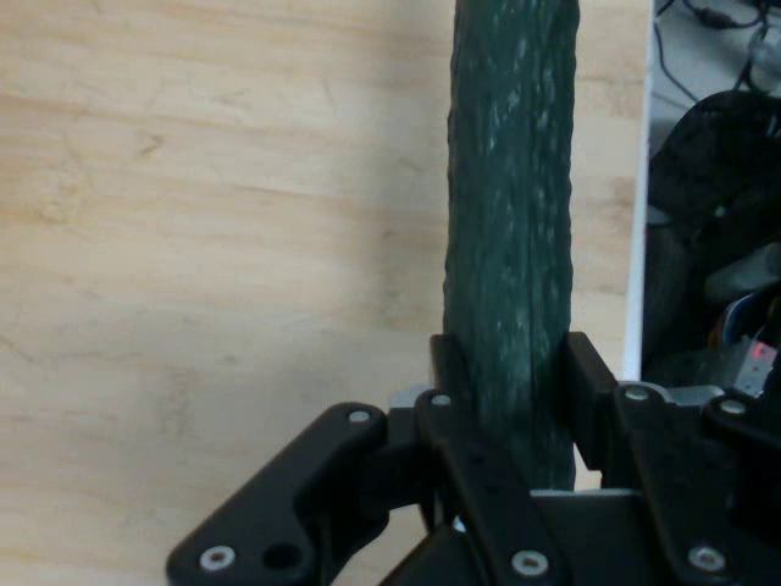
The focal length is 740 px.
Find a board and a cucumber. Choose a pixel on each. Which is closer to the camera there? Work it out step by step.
Board: pixel (219, 243), depth ≈ 28.5 cm
Cucumber: pixel (511, 219), depth ≈ 18.6 cm
Comparison: 18.6 < 28.5
Closer to the camera: cucumber
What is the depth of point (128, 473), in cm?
26.7
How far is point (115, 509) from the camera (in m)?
0.264
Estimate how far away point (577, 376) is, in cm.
17.3
